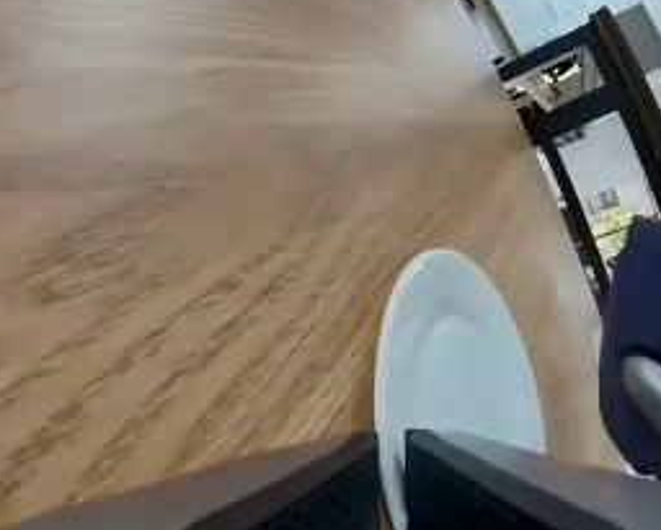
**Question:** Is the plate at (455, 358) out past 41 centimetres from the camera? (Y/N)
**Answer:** N

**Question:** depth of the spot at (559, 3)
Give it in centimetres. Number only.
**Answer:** 346.0

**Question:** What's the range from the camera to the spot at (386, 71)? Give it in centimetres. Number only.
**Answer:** 22.6

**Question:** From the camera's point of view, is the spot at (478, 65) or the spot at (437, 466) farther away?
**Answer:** spot at (478, 65)

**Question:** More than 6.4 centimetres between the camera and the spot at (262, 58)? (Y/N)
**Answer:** Y

